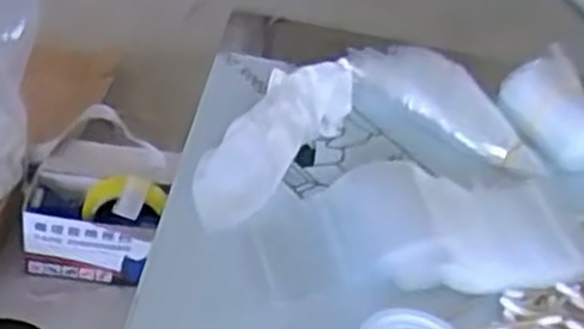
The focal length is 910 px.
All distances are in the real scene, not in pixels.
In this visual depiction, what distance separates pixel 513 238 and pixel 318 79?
0.159m

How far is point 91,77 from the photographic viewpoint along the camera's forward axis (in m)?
1.359

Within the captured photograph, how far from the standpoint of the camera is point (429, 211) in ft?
1.720

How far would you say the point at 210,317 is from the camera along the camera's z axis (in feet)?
1.565

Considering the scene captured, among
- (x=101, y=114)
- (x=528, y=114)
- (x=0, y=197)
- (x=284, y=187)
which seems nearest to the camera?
(x=284, y=187)

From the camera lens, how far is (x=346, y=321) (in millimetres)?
474

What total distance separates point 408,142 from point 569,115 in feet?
0.324

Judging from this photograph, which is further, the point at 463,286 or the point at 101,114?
the point at 101,114

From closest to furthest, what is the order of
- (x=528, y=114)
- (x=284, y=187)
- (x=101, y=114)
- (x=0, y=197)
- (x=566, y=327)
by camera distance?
(x=566, y=327) → (x=284, y=187) → (x=528, y=114) → (x=0, y=197) → (x=101, y=114)

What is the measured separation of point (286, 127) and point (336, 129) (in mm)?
50

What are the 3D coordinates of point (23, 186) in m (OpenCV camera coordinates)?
(-0.312, 0.025, 1.034)

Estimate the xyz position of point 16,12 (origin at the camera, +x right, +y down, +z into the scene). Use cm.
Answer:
(-27.4, -15.1, 89.1)

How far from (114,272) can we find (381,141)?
55.5 centimetres

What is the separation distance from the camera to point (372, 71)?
0.619 m

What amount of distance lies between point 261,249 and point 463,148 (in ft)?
0.517

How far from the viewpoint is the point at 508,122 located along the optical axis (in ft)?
1.958

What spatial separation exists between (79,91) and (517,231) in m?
0.965

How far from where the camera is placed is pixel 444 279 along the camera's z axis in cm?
48.6

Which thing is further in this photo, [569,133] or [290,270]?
[569,133]

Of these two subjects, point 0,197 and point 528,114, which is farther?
point 0,197

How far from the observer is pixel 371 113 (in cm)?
61.9

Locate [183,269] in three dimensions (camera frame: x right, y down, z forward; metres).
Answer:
(-0.059, 0.058, 0.495)

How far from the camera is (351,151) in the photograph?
59.1 cm
